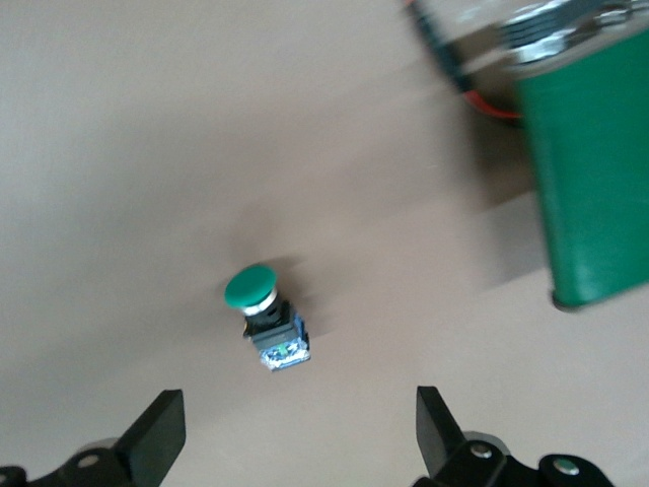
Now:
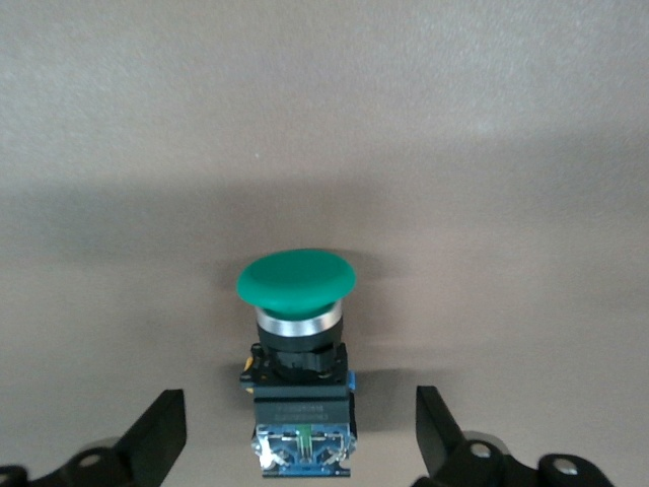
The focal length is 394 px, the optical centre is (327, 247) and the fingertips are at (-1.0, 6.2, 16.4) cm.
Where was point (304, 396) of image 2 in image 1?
[273, 333]
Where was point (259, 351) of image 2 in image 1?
[247, 322]
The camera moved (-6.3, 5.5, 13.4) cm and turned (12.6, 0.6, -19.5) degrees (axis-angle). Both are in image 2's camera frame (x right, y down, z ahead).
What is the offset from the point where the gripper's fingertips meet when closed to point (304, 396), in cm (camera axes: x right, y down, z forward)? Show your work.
Same point in image 1: (273, 333)
Lens distortion: small
With the camera's turn undone = (273, 333) rotated by (-12.6, -0.6, 19.5) degrees = (222, 402)
Parallax in x = 222 - 304 = -82 px
Pixels from centre = 222 - 327 = -105 px
Depth = (focal length * move right - pixels from centre * move ahead) / parallax = (394 * (-6.3) - (-105) * 13.4) / (-82) = (-2482.2 - (-1407)) / (-82) = -1075.2 / (-82) = 13.1 cm
Right of the camera = (x - centre x) * depth / focal length = (304 - 327) * 13.1 / 394 = -0.8 cm
Down from the camera = (y - centre y) * depth / focal length = (396 - 247) * 13.1 / 394 = 5.0 cm
Offset = (right, down, depth) - fingertips = (-0.8, 5.0, 13.1) - (-1.0, 6.2, 16.4) = (0.2, -1.2, -3.3) cm
Between the fingers? maybe
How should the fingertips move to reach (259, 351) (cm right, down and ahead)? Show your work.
Same point in image 1: (247, 322)
Lens distortion: small
With the camera's turn undone = (247, 322) rotated by (-12.6, -0.6, 19.5) degrees = (201, 381)
Parallax in x = 201 - 259 = -58 px
Pixels from centre = 201 - 327 = -126 px
Depth = (focal length * move right - pixels from centre * move ahead) / parallax = (394 * (-6.3) - (-126) * 13.4) / (-58) = (-2482.2 - (-1688.4)) / (-58) = -793.8 / (-58) = 13.7 cm
Right of the camera = (x - centre x) * depth / focal length = (259 - 327) * 13.7 / 394 = -2.4 cm
Down from the camera = (y - centre y) * depth / focal length = (351 - 247) * 13.7 / 394 = 3.6 cm
Offset = (right, down, depth) - fingertips = (-2.4, 3.6, 13.7) - (-1.0, 6.2, 16.4) = (-1.4, -2.6, -2.7) cm
Between the fingers? no
